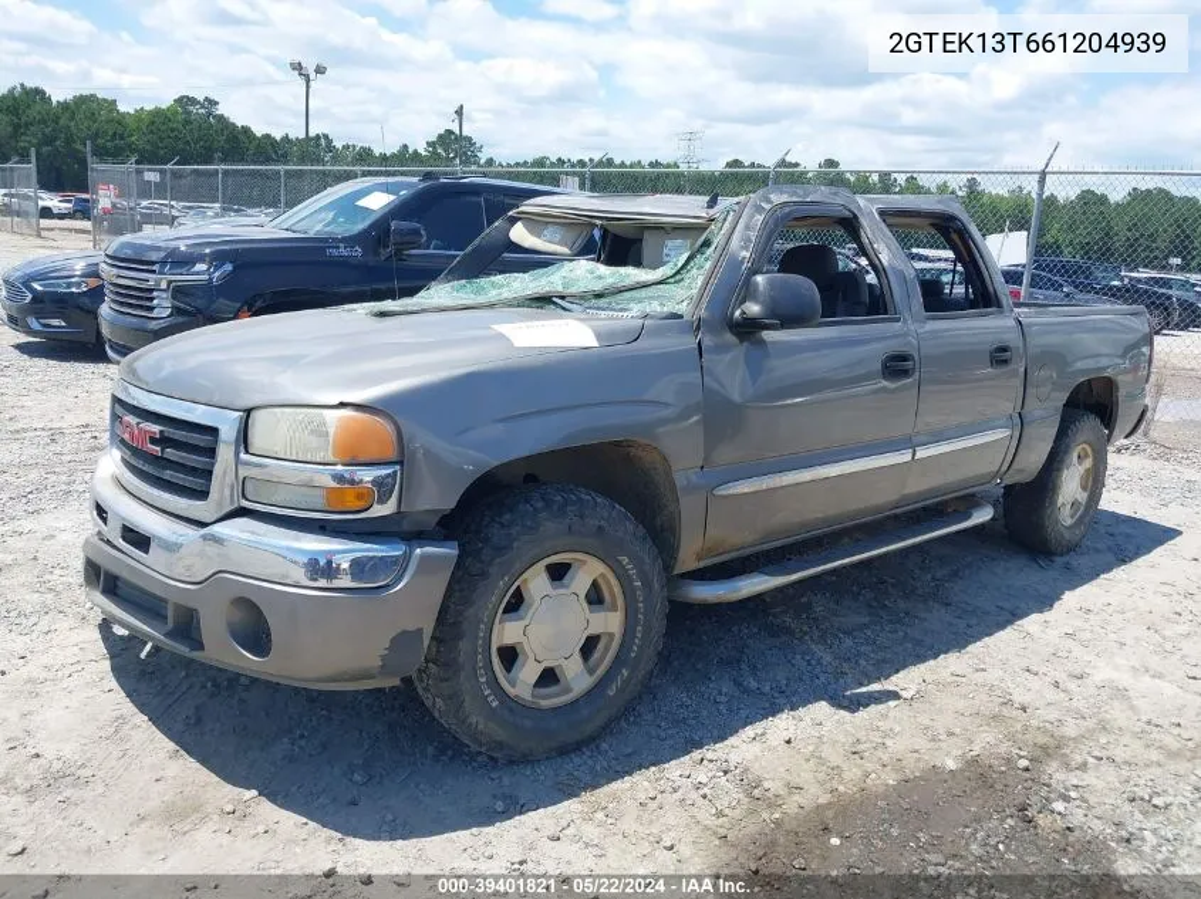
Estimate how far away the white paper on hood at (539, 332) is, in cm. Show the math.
Edges: (496, 331), (593, 331)
Real span ≈ 31.6 cm
Apparent span = 593 − 496 = 97 px
Focal length ≈ 1060 px
Distance = focal length × real span / apparent span = 1060 × 31.6 / 97 = 345.3 cm
